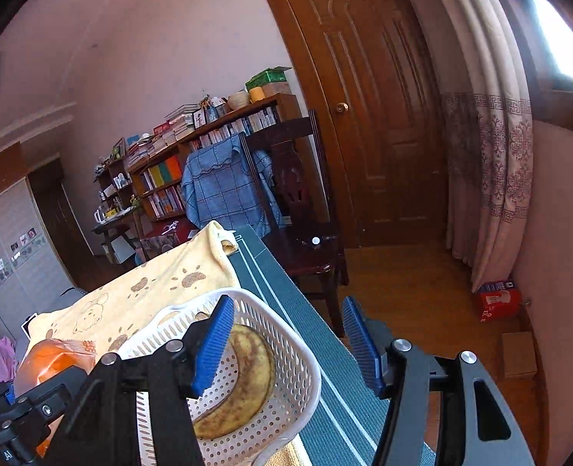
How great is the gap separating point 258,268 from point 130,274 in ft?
1.045

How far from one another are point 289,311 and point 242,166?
1045mm

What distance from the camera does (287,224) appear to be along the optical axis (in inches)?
51.10

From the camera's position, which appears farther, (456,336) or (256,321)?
(456,336)

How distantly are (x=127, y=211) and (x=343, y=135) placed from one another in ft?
6.387

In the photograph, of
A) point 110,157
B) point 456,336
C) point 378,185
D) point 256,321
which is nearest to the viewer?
point 256,321

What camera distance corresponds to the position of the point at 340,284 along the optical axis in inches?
51.46

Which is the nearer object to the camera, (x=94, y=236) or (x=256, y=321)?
(x=256, y=321)

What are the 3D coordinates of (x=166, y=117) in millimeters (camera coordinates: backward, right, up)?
(-1365, -839, 821)

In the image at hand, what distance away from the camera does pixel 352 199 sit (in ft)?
4.776

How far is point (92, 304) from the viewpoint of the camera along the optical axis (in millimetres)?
376

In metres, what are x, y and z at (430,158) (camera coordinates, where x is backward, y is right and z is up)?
(-1.138, 0.832, 0.437)

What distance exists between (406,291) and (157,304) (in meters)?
1.149

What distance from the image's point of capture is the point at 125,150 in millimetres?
2031

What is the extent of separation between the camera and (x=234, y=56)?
121.9 centimetres

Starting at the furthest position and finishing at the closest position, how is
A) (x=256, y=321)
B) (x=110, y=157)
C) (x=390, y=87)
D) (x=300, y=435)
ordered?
(x=110, y=157)
(x=390, y=87)
(x=256, y=321)
(x=300, y=435)

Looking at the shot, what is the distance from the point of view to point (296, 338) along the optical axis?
0.141 m

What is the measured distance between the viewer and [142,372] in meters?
0.060

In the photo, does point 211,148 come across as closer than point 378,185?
Yes

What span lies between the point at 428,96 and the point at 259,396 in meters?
1.458

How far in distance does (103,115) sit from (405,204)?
3301 mm

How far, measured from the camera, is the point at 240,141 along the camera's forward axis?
1113mm

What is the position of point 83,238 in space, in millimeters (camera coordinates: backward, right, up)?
(-3940, -4690, -67)
